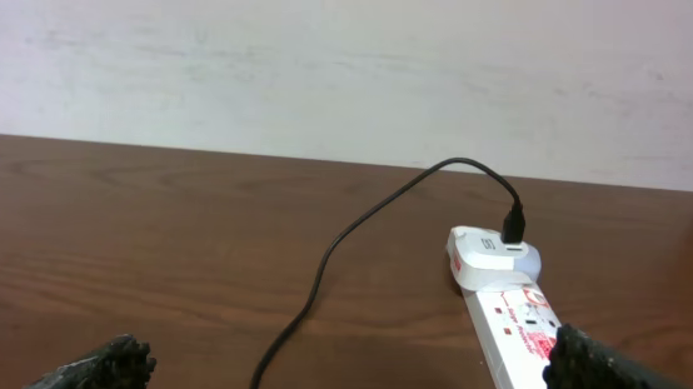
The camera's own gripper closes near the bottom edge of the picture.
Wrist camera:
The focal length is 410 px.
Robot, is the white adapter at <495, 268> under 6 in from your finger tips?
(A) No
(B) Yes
A
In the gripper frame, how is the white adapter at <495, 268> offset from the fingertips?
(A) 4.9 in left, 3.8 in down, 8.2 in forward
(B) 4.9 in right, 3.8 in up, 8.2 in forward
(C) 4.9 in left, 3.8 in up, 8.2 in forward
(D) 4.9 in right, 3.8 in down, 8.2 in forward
D
